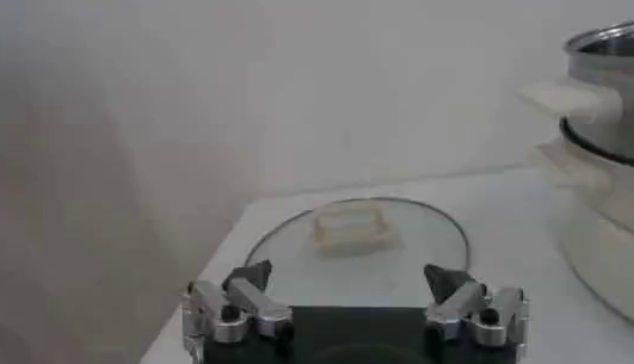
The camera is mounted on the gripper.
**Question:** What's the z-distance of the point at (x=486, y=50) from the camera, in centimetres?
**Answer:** 55.7 cm

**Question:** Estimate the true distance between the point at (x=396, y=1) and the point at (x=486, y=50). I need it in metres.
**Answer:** 0.148 m

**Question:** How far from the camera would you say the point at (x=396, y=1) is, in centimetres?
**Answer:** 55.1 cm

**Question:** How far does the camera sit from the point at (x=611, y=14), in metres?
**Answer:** 0.512 m

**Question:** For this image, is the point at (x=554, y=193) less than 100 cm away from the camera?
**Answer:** Yep

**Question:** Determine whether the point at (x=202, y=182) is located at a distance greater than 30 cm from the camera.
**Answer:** Yep

